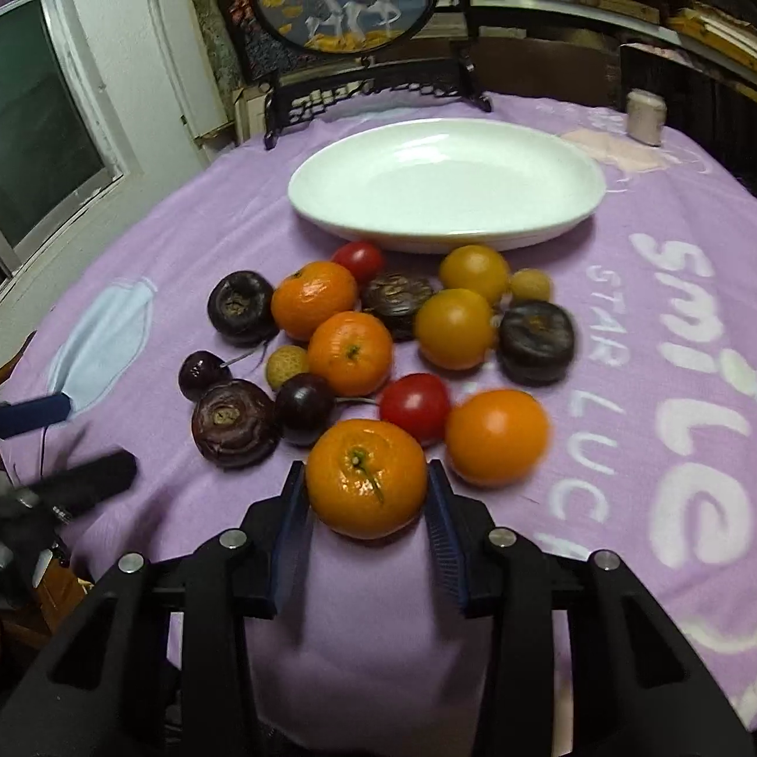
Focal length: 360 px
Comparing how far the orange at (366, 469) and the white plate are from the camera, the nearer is the orange.
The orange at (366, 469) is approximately 39 mm in width.
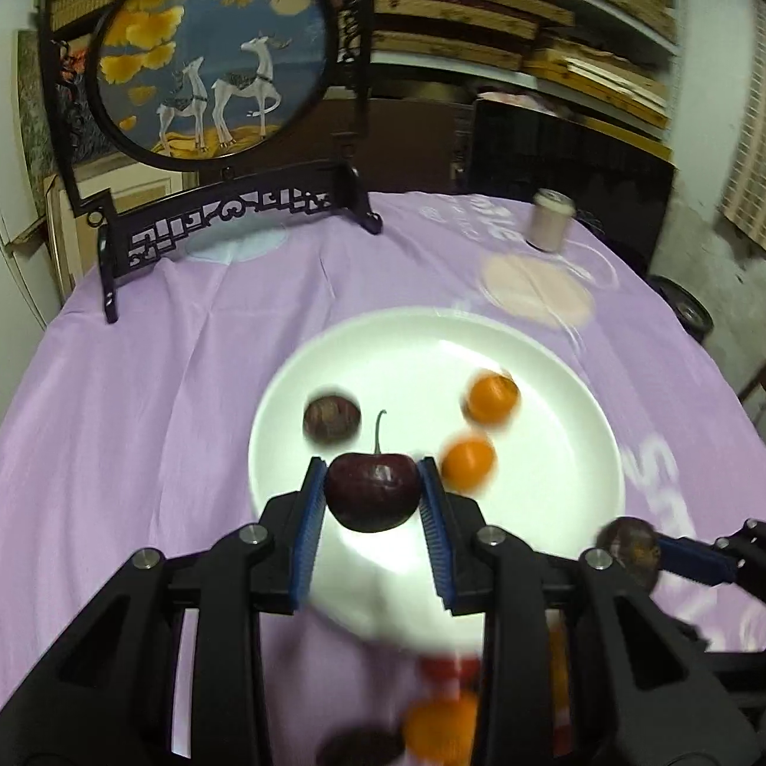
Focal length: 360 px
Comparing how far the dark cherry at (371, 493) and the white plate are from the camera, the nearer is the dark cherry.
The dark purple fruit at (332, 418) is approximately 38 mm in width.
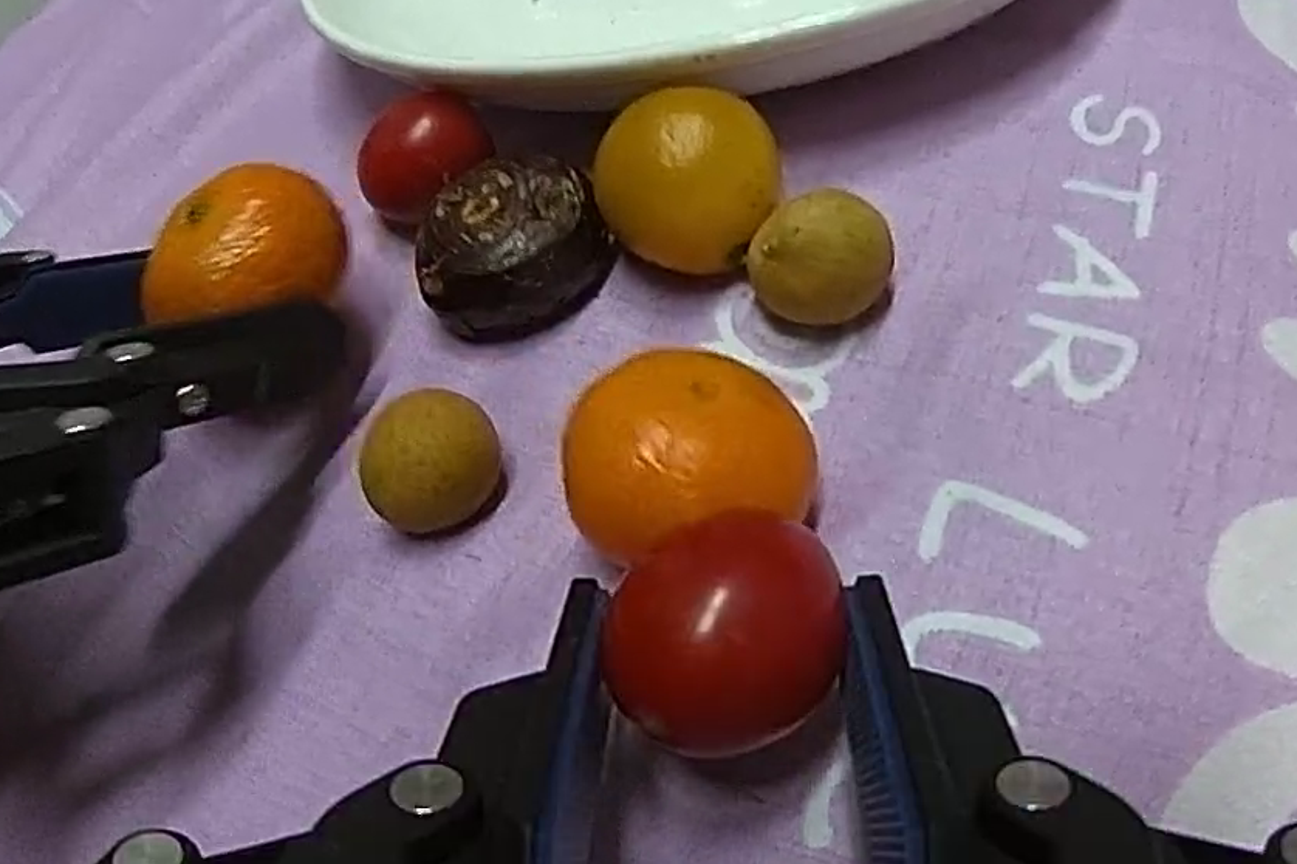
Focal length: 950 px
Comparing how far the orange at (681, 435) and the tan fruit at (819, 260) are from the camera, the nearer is the orange.
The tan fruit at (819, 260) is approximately 25 mm in width.
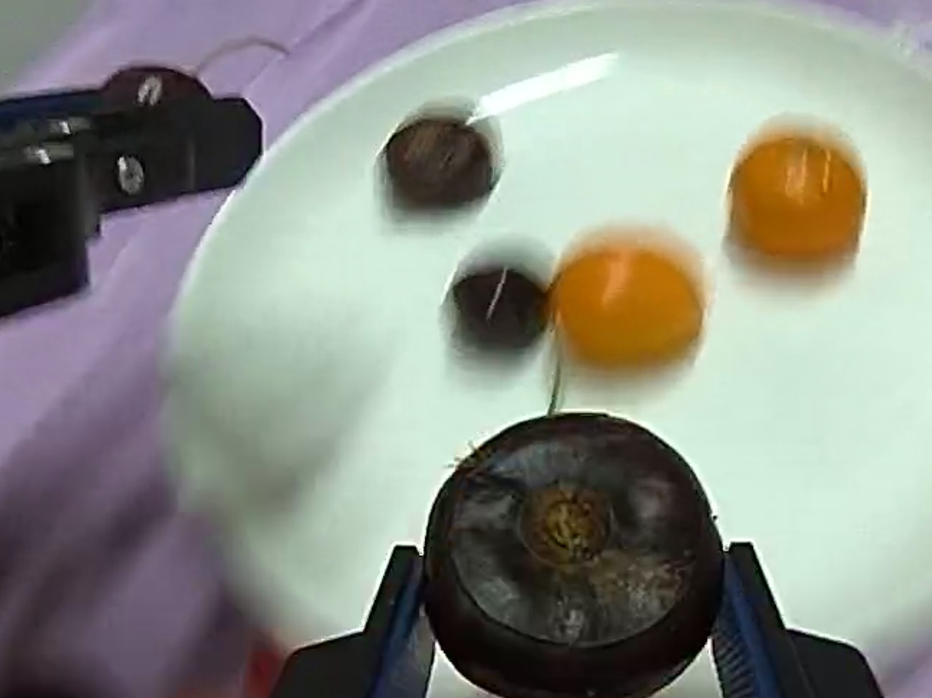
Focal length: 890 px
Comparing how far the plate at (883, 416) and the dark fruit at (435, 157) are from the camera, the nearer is the plate.
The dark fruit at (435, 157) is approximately 37 mm in width.
